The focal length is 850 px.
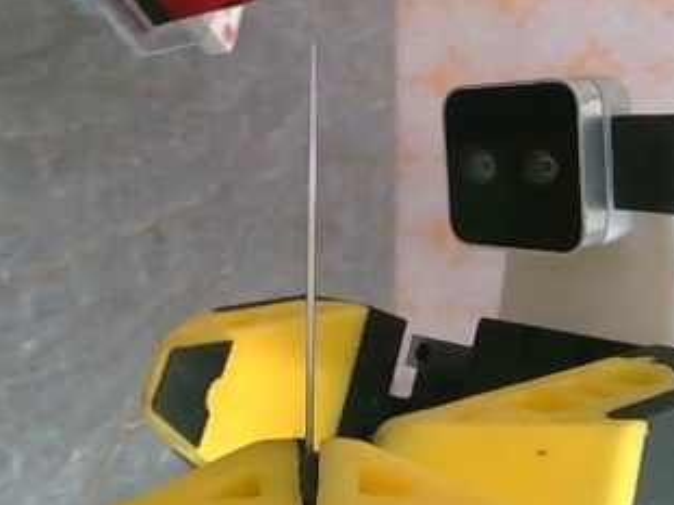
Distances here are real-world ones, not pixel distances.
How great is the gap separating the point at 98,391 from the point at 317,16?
1.023 ft

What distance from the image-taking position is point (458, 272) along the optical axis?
76.2 cm

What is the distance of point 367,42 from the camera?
66.7 cm

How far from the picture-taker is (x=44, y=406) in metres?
0.349

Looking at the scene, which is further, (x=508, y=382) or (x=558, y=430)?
(x=508, y=382)

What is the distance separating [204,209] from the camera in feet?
1.494

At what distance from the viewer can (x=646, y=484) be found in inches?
5.12

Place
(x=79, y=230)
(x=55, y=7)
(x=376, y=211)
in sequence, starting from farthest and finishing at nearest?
(x=376, y=211) > (x=79, y=230) > (x=55, y=7)

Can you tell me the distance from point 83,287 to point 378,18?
0.407 metres

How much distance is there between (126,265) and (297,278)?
0.188m

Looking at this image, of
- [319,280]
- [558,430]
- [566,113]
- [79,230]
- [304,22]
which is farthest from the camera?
[319,280]

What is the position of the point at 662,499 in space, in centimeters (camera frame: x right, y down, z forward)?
(4.8, 3.6, 13.3)

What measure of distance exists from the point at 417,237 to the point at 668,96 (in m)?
0.242

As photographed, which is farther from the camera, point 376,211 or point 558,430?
point 376,211

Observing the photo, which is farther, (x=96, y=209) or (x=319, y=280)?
(x=319, y=280)

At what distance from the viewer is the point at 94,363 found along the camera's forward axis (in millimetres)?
377

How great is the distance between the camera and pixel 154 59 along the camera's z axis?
40.5cm

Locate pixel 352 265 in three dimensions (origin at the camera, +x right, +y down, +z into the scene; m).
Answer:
(0.011, 0.009, 0.655)

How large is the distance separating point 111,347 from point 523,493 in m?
0.292

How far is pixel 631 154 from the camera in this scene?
19.7 cm

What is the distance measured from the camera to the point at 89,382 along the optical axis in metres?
0.376

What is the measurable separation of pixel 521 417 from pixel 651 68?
64.6cm

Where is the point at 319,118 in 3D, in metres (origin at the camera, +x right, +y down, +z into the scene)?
(-0.012, -0.094, 0.587)
